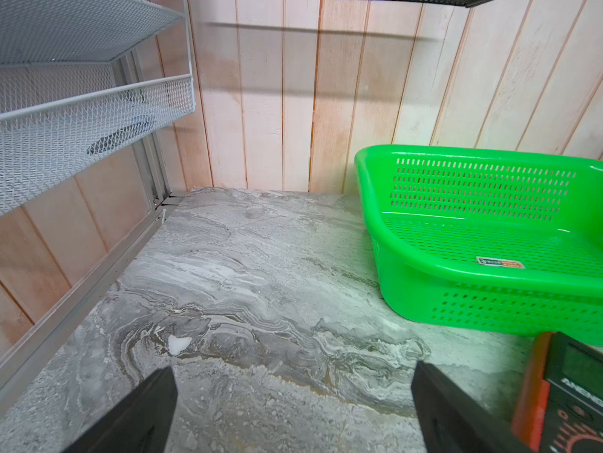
1. I want to touch the orange-cased black-faced multimeter. How should I move, in my own frame? Reply in plain English.
Should be 18.9 centimetres right, 7.9 centimetres down and 3.5 centimetres forward.
